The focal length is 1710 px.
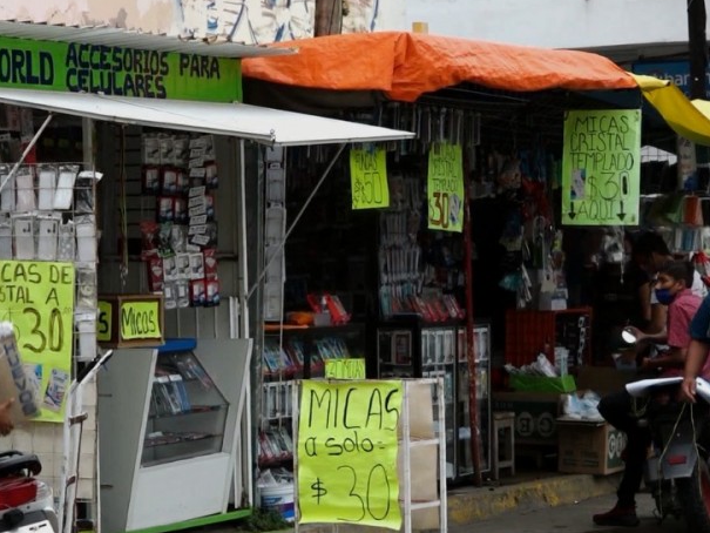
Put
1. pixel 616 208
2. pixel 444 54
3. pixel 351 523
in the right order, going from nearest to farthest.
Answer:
pixel 351 523, pixel 444 54, pixel 616 208

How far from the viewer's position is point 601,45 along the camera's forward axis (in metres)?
23.6

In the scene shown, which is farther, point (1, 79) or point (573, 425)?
point (573, 425)

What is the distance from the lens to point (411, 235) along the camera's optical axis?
40.6ft

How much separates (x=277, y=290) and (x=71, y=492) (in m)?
2.80

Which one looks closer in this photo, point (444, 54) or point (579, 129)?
point (444, 54)

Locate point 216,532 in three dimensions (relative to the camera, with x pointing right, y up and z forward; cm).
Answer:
(-82, -157, 1008)

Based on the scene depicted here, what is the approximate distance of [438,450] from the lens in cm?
832

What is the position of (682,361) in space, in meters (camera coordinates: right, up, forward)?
(2.03, -0.59, 10.65)

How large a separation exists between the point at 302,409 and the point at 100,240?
2.32m

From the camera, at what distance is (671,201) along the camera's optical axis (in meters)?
14.3

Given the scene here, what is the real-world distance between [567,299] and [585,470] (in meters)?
1.69

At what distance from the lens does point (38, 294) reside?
8.12m

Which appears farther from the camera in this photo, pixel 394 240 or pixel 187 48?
pixel 394 240

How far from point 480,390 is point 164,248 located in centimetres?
348

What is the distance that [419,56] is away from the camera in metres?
9.87

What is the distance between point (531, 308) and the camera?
13.6 m

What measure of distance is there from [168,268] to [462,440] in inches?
132

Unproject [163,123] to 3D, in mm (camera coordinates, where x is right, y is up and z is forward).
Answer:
(-918, 684, 8208)

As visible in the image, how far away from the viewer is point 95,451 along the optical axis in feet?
28.2

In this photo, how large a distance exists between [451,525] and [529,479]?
4.74 ft

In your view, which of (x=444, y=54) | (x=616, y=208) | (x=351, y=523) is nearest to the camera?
(x=351, y=523)

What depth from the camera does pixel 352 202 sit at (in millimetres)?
10515
